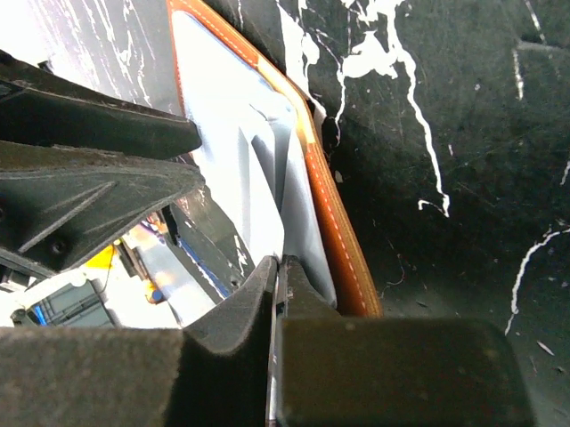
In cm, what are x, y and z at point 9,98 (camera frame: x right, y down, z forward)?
(-11.2, -4.7, 16.0)

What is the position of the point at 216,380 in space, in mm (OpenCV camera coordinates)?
(-8, 21, 48)

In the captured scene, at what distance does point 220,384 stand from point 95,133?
0.163 meters

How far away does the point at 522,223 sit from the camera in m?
0.088

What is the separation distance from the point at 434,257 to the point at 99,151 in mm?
130

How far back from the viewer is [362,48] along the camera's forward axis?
4.04 inches

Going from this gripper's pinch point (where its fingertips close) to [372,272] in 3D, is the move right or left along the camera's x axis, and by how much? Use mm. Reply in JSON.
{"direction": "right", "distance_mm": 36}

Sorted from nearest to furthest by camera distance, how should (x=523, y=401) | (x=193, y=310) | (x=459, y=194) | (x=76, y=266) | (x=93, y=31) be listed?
(x=523, y=401), (x=459, y=194), (x=76, y=266), (x=93, y=31), (x=193, y=310)

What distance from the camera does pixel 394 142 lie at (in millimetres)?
109

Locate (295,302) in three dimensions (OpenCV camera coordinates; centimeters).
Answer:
(0.3, 2.1, 9.3)

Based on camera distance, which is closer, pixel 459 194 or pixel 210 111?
pixel 459 194

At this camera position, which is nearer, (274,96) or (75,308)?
(274,96)

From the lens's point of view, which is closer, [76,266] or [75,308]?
[76,266]

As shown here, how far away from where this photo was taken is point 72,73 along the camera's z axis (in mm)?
463

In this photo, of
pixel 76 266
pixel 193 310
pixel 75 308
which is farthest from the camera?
pixel 75 308

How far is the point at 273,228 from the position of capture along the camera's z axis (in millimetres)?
143

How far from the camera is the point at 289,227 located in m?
0.143

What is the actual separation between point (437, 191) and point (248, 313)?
0.198 ft

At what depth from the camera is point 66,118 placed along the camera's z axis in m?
0.171

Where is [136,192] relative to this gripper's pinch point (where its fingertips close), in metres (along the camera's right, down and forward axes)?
(-0.061, -0.028, 0.018)

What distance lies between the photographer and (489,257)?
0.100 m

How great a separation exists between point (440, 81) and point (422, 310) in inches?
3.18

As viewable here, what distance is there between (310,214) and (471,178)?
52 mm

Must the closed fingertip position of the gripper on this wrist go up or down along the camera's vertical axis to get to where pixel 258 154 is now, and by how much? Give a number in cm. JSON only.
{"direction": "up", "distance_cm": 4.1}

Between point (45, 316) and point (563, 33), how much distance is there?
3101 mm

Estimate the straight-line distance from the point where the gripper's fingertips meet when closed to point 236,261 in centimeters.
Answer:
14.0

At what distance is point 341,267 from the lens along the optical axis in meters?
0.125
